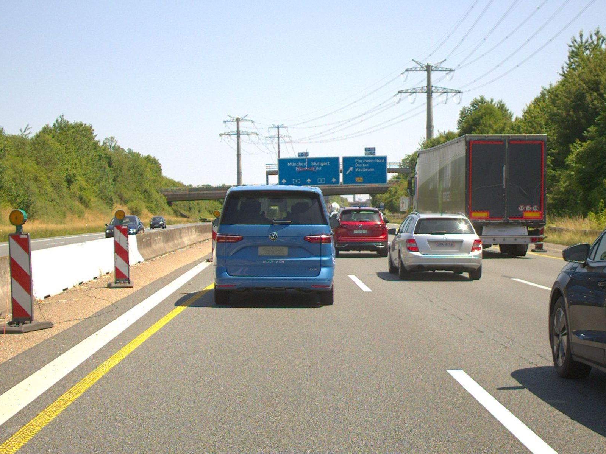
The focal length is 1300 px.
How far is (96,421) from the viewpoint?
922 cm

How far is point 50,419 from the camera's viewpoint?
9.30 metres

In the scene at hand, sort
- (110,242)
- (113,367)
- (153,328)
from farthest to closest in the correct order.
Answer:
(110,242) → (153,328) → (113,367)

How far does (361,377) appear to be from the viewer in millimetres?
11569

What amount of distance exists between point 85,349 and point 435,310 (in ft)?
23.2

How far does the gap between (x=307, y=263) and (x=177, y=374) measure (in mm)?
7976

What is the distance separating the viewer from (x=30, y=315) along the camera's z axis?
15.9 meters

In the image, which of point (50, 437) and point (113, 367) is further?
point (113, 367)

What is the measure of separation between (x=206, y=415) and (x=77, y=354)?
406 centimetres

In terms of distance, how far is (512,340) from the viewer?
49.5ft

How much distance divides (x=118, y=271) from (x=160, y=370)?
18214 millimetres

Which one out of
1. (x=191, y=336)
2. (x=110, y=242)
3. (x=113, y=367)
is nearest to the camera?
(x=113, y=367)

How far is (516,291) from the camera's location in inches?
945

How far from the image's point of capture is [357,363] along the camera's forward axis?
41.6 ft

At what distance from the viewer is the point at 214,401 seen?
10152 millimetres

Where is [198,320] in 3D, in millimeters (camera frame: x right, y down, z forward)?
(-1414, 1255, 17576)

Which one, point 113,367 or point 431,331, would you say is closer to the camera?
point 113,367

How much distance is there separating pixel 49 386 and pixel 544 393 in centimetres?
415

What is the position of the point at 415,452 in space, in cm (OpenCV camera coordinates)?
(70, 141, 814)

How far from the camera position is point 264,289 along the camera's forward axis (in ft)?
67.2

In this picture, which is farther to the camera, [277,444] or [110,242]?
[110,242]

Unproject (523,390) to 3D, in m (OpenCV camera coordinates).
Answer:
(1.85, 1.37, 10.94)

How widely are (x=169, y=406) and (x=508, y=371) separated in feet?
12.0
